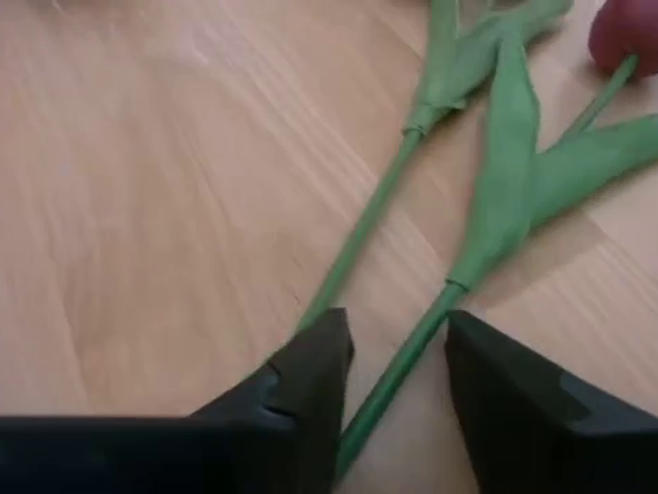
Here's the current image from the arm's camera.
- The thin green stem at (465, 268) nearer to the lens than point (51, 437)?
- no
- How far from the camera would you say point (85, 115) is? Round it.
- about 15 cm
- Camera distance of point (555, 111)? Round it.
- about 15 cm
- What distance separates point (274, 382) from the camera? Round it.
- about 7 cm
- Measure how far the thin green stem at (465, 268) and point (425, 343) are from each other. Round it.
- about 2 cm
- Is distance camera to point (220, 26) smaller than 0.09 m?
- no
